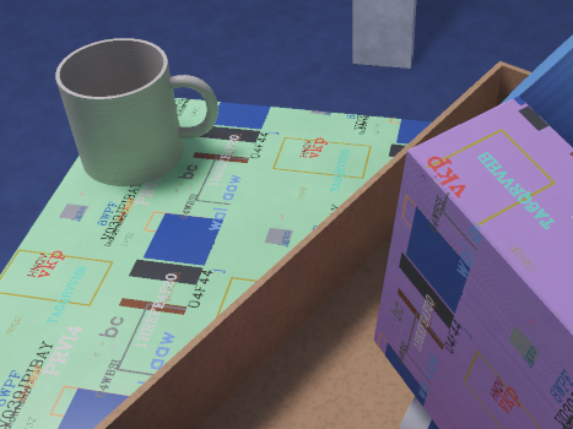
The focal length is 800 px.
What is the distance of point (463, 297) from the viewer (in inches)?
12.70

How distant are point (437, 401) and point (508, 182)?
0.144 m

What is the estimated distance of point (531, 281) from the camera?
27.5 centimetres

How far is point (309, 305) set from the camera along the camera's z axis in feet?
1.843

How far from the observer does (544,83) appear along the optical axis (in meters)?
0.383

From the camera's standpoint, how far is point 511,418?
332 mm

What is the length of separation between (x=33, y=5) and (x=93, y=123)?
1.931 m

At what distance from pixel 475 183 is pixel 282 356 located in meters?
0.278

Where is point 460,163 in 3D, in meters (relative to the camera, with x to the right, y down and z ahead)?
(0.067, -0.020, 0.306)

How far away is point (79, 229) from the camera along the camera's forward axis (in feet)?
2.148

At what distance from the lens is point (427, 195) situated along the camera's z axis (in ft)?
1.023

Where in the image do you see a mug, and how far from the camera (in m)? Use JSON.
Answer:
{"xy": [128, 121], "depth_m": 0.648}

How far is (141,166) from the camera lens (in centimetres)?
68.0

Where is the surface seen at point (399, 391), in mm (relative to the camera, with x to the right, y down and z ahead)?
(73, 115, 518)
